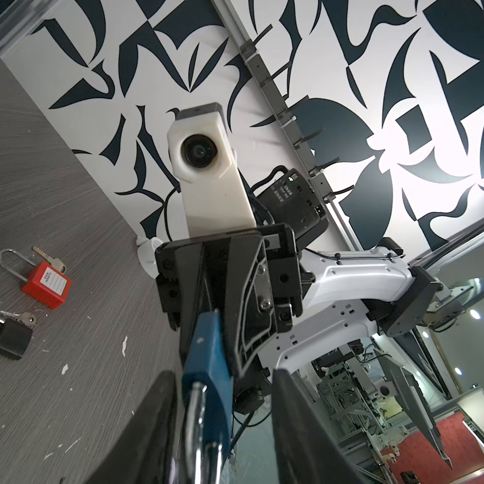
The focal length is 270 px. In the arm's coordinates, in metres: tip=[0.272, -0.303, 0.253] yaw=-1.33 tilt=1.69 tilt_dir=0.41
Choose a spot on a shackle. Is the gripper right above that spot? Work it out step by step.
Shackle: pixel (198, 422)
Where the gripper would land: (218, 387)
Offset right in the image ≈ -0.004 m
Offset up in the image ≈ -0.013 m
Image right, in the arm's axes = (cos(yaw), sin(yaw)) = (cos(-1.33), sin(-1.33)) = (0.238, -0.971)
Image up, in the arm's axes = (-sin(yaw), cos(yaw)) = (0.971, 0.238)
Move = offset right * image right + offset up * image up = -0.004 * (0.238, -0.971) + (-0.013) * (0.971, 0.238) = (-0.014, 0.001) m
Target = tip + move = (0.272, -0.303) + (-0.014, 0.001) = (0.258, -0.302) m
Distance to move = sqrt((-0.014)^2 + 0.001^2) = 0.014 m
Lined up (within 0.02 m)? 0.014 < 0.02, so yes
